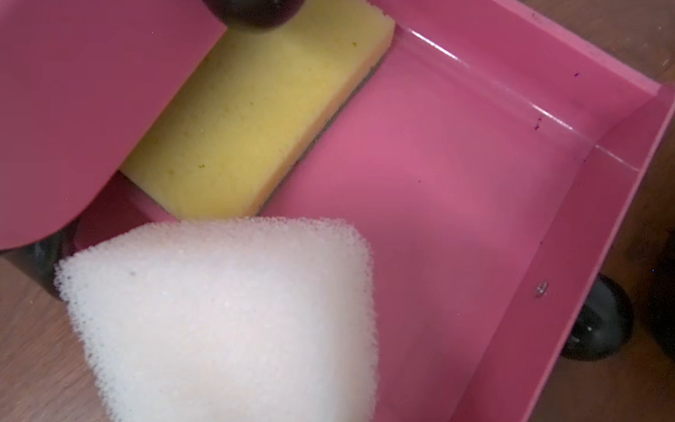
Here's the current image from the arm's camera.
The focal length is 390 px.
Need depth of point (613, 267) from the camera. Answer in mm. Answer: 176 mm
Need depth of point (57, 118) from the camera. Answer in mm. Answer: 89 mm
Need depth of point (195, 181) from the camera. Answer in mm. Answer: 151 mm
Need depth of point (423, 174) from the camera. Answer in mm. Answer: 185 mm
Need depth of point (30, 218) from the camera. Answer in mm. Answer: 91 mm
